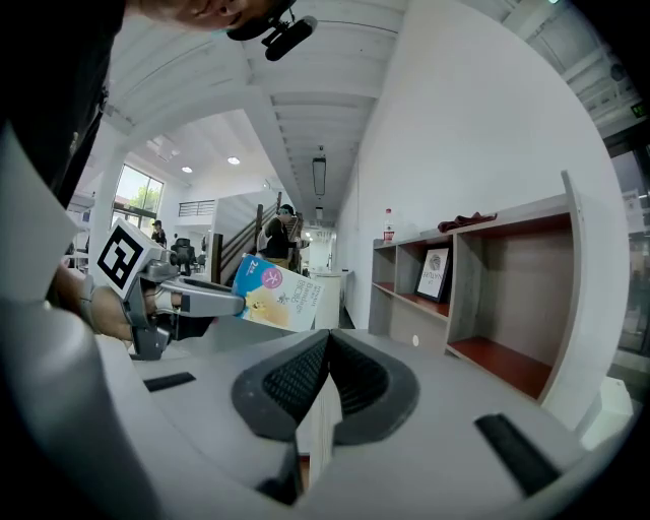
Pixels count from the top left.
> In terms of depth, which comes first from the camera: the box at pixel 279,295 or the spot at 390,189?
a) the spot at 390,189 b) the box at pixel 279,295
b
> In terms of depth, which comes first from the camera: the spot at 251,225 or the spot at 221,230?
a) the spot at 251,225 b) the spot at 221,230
b
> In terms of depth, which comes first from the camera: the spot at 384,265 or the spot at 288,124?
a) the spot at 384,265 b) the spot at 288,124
a
